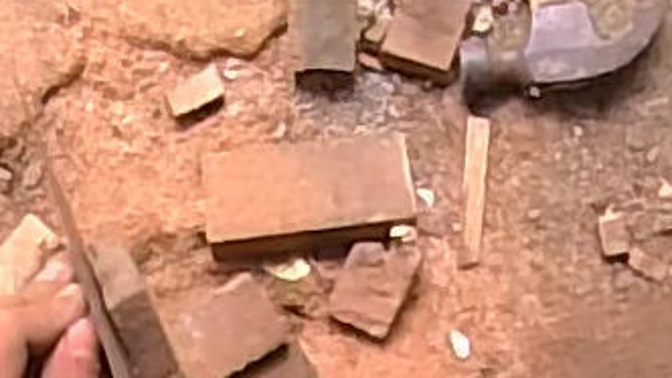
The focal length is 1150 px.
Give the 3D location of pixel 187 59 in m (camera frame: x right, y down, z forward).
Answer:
(-0.089, -0.078, 0.684)

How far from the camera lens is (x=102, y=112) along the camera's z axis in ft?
2.243

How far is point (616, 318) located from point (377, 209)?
0.489 feet

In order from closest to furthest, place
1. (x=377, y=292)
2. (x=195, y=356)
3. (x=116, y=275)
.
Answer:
(x=116, y=275)
(x=195, y=356)
(x=377, y=292)

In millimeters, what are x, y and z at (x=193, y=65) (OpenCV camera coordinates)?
(-86, -74, 684)

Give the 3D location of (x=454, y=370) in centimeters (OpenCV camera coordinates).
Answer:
(6.6, 10.2, 66.2)

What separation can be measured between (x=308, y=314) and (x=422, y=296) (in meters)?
0.066

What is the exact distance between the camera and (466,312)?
67.1cm

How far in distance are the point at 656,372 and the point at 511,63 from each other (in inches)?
7.53

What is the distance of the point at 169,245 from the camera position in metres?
0.674

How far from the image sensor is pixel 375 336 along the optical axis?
2.152 ft

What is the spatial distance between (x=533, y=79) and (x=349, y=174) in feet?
0.386

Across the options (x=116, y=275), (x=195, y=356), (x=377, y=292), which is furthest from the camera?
(x=377, y=292)

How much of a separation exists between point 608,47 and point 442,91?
98 millimetres

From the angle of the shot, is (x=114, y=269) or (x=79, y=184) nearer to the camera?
(x=114, y=269)

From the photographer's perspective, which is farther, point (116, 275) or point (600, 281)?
point (600, 281)

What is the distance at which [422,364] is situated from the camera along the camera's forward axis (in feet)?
2.173

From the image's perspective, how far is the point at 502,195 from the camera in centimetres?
68.7

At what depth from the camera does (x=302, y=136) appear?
0.688 m

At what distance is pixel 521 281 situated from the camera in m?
0.675

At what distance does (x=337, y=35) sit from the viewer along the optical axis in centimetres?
67.5

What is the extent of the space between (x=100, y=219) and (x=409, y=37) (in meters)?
0.213

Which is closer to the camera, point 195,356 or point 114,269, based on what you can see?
point 114,269
